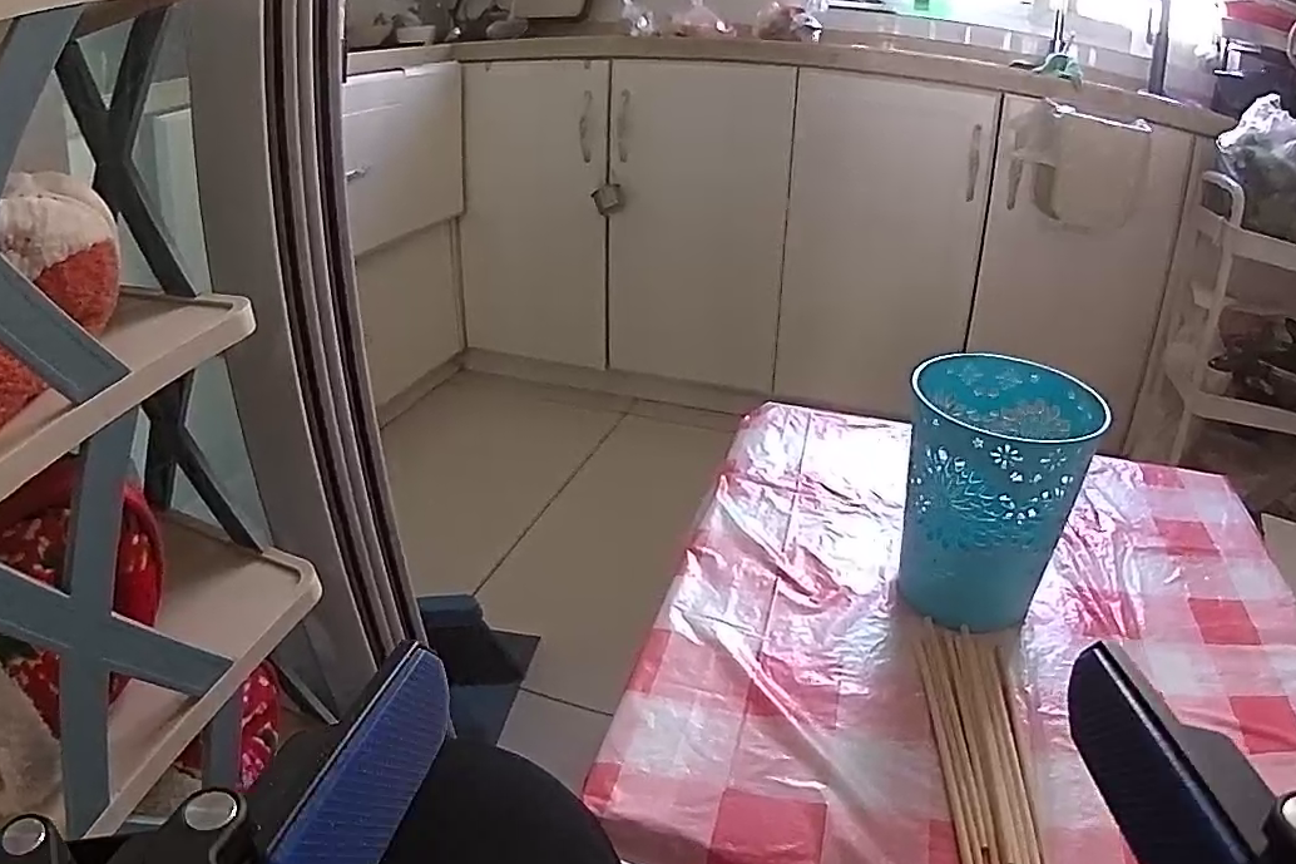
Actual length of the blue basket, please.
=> 19.3 cm
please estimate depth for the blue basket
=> 43.3 cm
